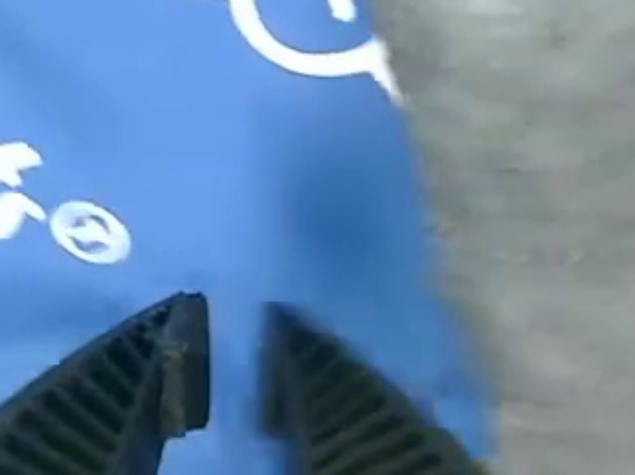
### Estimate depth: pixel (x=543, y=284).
The camera is separated from pixel (x=543, y=284) by 192 millimetres.

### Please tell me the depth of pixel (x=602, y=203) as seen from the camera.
Pixel (x=602, y=203) sits 189 millimetres from the camera.

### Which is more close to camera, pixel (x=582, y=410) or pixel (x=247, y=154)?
In the comparison between pixel (x=582, y=410) and pixel (x=247, y=154), the closer to the camera is pixel (x=247, y=154).

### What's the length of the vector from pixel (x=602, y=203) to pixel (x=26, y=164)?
The 3D distance between pixel (x=602, y=203) and pixel (x=26, y=164) comes to 116 millimetres.

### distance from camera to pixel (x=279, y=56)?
The distance between the lens and pixel (x=279, y=56) is 161 millimetres.

